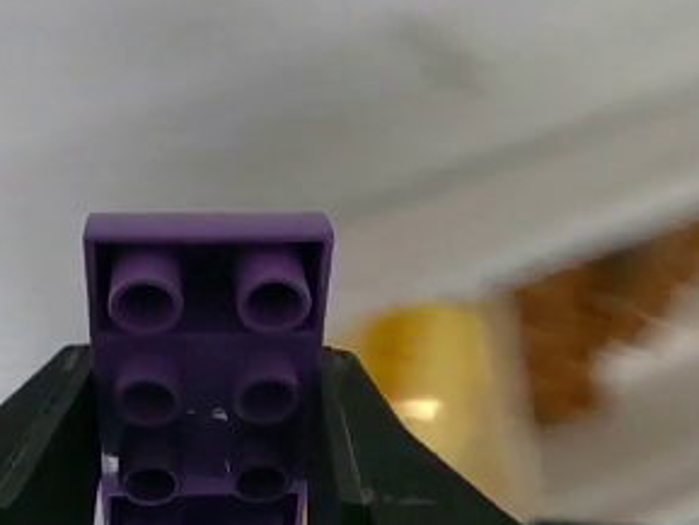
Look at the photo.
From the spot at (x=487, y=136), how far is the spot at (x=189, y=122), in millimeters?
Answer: 85
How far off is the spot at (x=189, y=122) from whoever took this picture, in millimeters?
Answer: 241
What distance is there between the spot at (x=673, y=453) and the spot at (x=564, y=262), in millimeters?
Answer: 73
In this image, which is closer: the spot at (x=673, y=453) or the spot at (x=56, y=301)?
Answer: spot at (x=56, y=301)
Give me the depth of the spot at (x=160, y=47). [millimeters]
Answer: 232
